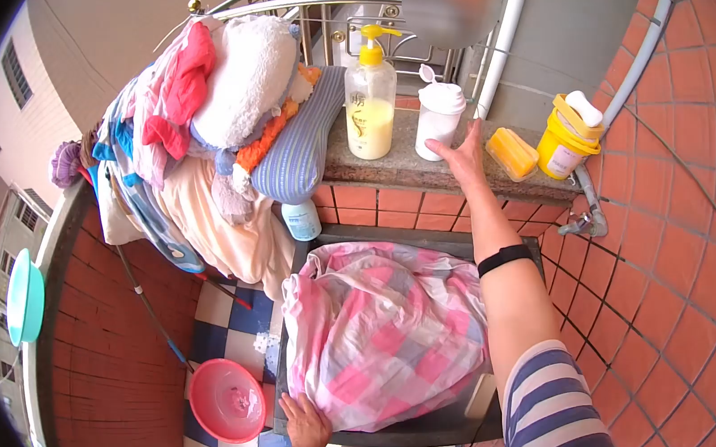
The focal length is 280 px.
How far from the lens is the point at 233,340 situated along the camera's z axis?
1.282 metres

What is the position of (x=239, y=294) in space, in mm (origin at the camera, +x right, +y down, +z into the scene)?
(-658, 389, 1385)

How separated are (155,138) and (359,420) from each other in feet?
2.184

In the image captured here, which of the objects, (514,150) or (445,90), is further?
(514,150)

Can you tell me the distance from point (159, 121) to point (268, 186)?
23.0 centimetres

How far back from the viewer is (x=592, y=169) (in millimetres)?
454

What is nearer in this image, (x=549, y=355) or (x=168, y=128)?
(x=549, y=355)

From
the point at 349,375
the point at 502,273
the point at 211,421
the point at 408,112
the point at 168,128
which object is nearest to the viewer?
the point at 502,273

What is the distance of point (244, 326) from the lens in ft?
4.280

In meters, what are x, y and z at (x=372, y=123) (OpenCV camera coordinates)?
(0.024, -0.174, 0.454)

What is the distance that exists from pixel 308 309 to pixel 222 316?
102.6 cm

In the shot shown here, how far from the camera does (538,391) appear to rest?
0.178m

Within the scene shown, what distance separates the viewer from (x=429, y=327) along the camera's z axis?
659 millimetres

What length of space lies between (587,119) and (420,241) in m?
0.530

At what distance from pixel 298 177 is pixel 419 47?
1299mm

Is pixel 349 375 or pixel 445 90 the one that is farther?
pixel 349 375

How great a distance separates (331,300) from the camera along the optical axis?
0.623 meters

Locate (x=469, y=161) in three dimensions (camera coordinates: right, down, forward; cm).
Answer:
(17.6, -9.9, 40.5)

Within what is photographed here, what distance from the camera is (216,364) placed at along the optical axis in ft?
3.371

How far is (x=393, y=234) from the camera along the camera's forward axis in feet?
2.460

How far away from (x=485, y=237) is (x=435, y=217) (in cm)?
33.8

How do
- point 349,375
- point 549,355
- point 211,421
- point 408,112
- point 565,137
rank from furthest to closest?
point 211,421 → point 408,112 → point 349,375 → point 565,137 → point 549,355

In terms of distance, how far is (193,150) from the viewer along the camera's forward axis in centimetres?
46.2
